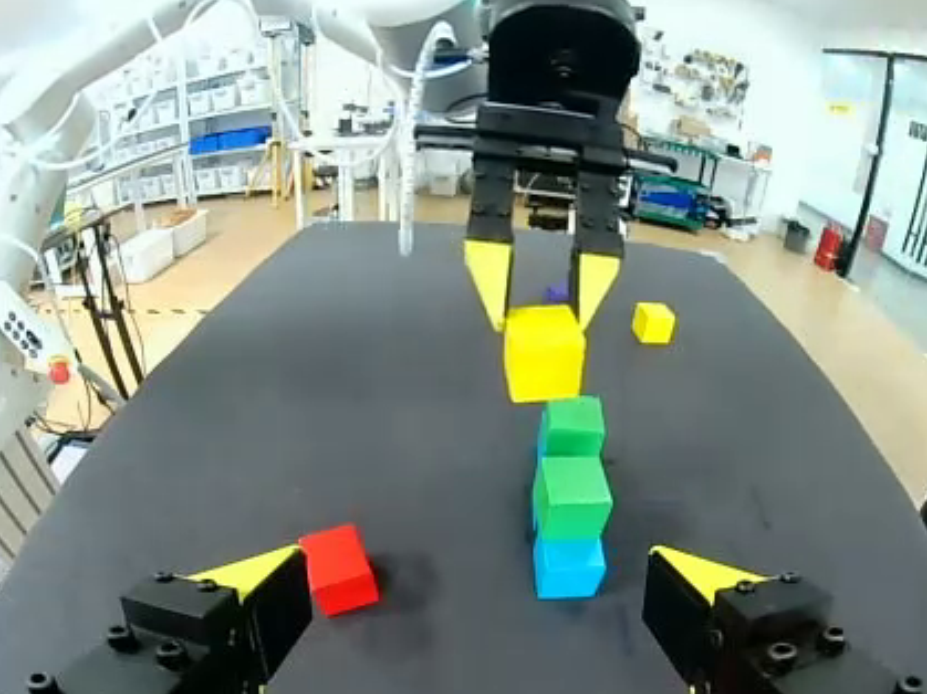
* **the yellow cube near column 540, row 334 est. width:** 33 mm.
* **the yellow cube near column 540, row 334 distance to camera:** 189 mm.
